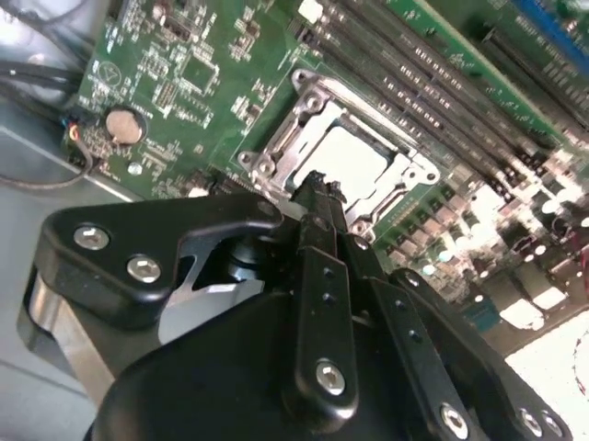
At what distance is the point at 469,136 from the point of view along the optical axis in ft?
0.649

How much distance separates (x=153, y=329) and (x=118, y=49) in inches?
6.77

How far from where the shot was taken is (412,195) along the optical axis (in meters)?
0.221

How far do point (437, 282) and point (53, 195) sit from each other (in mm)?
247

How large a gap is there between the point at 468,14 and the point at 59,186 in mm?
224

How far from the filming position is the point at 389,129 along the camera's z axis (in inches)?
7.81

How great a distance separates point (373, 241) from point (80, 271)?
197 mm

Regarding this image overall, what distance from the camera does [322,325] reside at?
7.3cm

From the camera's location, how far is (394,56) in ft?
0.584

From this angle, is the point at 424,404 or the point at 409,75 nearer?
the point at 424,404

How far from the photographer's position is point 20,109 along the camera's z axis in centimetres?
22.0

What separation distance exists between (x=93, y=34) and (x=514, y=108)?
222 mm

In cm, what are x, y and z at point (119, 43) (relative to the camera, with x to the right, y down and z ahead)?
(-8.9, -9.0, 18.6)

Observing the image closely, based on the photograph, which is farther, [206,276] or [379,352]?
[206,276]

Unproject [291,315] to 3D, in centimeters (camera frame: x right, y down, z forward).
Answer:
(0.0, 2.1, 7.9)

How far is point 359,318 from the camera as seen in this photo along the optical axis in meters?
0.092

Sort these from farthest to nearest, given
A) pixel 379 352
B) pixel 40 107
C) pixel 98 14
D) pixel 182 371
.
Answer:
pixel 40 107
pixel 98 14
pixel 379 352
pixel 182 371

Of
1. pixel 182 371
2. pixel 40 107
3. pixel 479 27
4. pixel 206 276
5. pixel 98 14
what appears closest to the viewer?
pixel 182 371

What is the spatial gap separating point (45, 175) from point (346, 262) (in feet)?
0.607

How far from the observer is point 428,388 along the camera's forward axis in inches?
2.67

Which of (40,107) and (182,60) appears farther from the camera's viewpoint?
(40,107)

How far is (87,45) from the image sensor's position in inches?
7.91

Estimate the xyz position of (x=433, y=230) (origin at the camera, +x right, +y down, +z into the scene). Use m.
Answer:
(0.088, 0.007, 0.227)
